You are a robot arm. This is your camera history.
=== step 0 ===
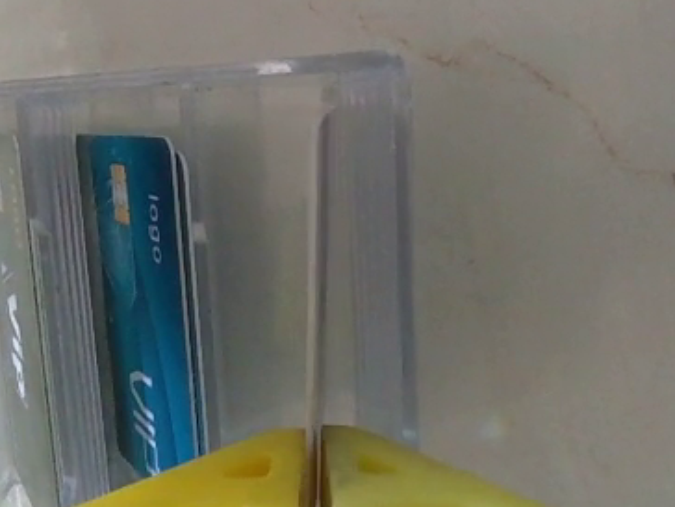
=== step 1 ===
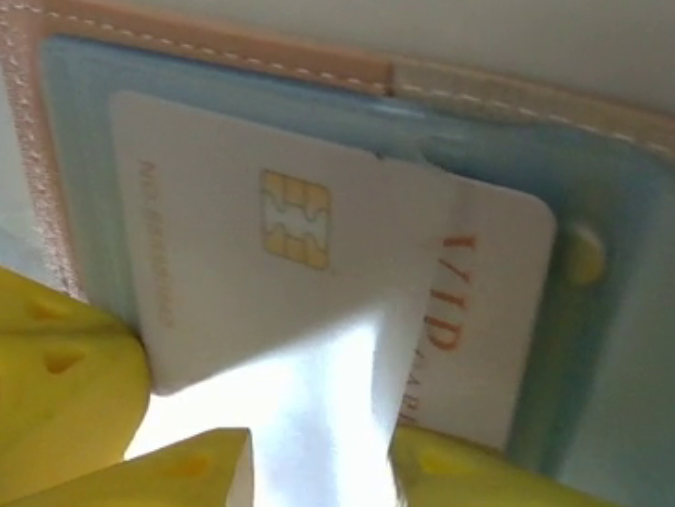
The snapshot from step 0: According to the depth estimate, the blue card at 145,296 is 122 mm from the camera.
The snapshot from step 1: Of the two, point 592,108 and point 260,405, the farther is point 260,405.
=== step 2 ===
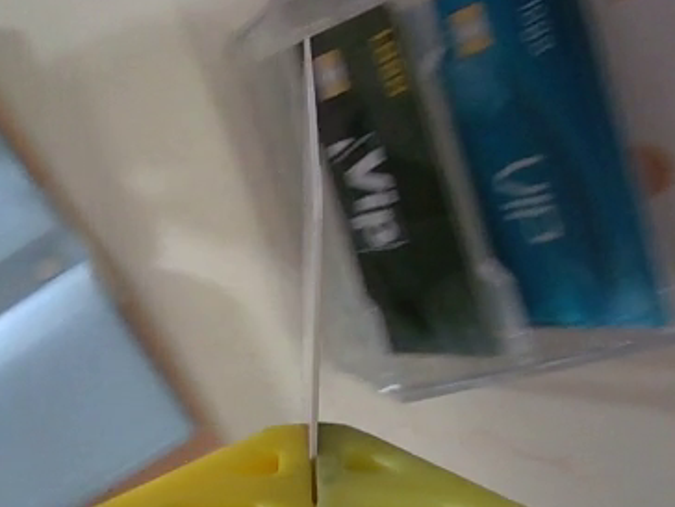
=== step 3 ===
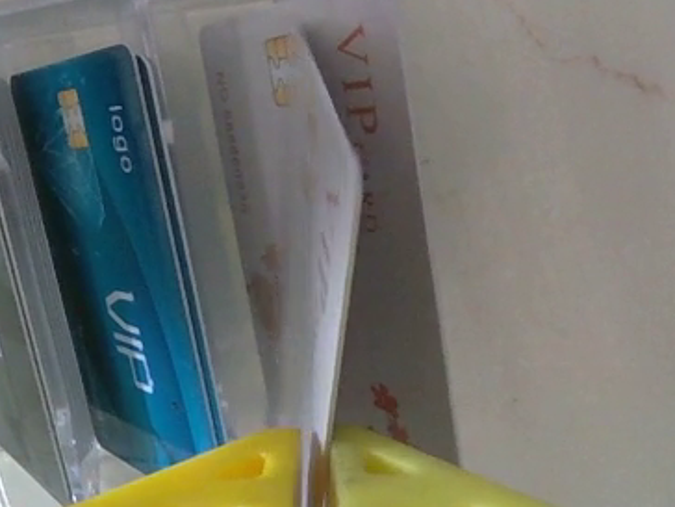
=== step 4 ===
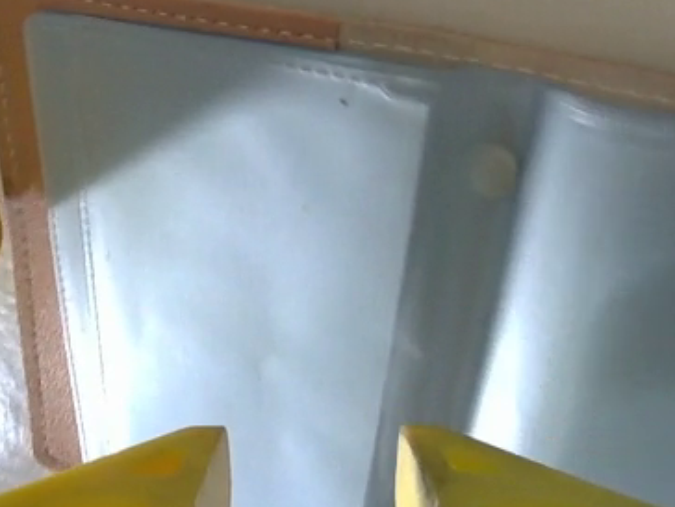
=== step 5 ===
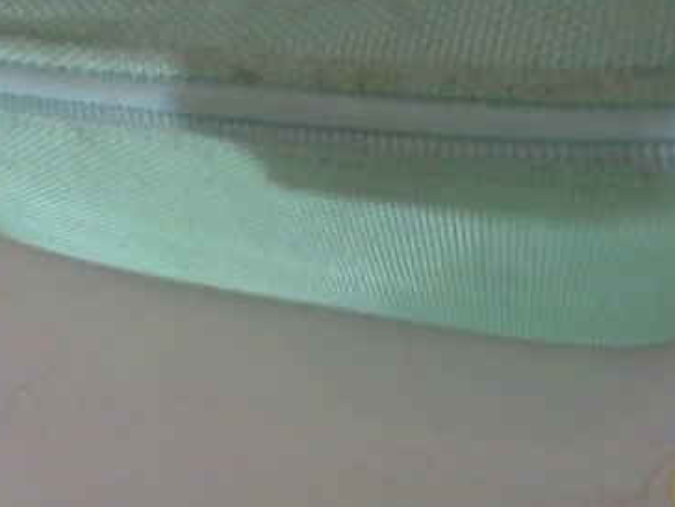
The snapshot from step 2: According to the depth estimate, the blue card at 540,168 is 169 mm from the camera.
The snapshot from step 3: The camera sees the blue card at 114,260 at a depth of 128 mm.
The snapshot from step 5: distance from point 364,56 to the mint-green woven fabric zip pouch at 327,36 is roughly 7 mm
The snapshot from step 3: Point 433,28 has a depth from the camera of 159 mm.
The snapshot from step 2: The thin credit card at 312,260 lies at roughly 211 mm from the camera.
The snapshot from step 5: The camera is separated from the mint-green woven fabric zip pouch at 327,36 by 101 mm.
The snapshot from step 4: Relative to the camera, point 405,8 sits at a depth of 88 mm.
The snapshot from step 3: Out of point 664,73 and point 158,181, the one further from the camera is point 664,73.
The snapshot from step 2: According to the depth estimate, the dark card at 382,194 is 186 mm from the camera.
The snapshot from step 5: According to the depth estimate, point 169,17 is 107 mm from the camera.
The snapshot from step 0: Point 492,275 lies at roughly 159 mm from the camera.
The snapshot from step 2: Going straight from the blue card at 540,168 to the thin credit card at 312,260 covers 71 mm.
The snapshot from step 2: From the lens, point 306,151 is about 211 mm away.
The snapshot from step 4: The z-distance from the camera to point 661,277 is 84 mm.
